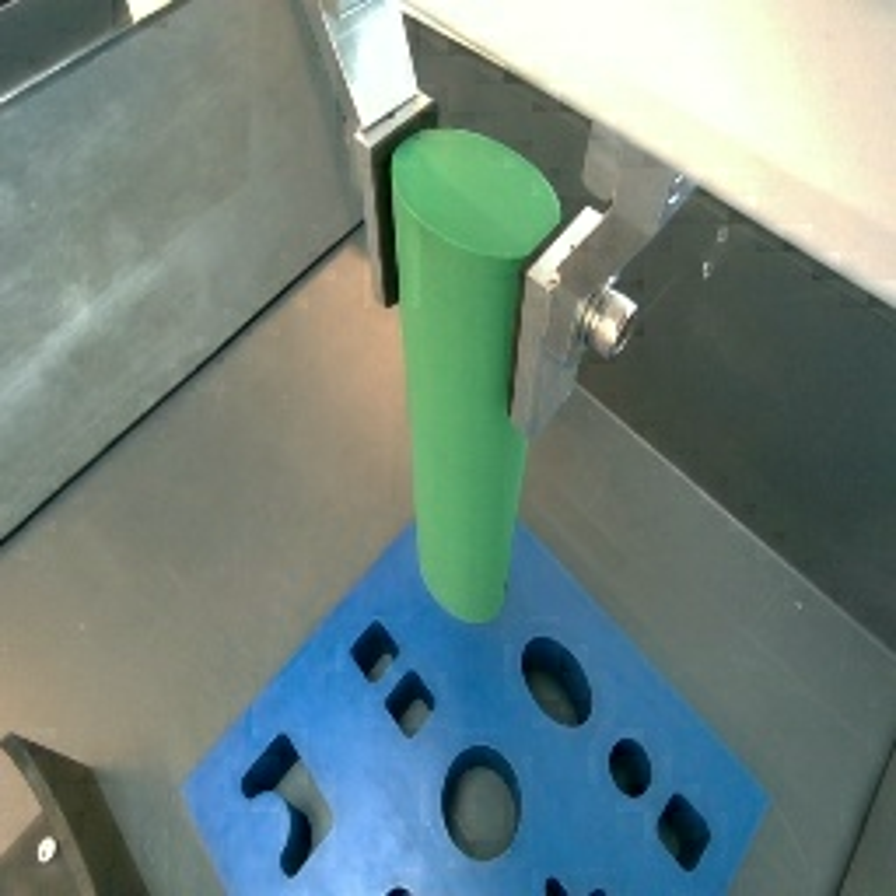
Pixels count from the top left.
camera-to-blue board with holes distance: 31 centimetres
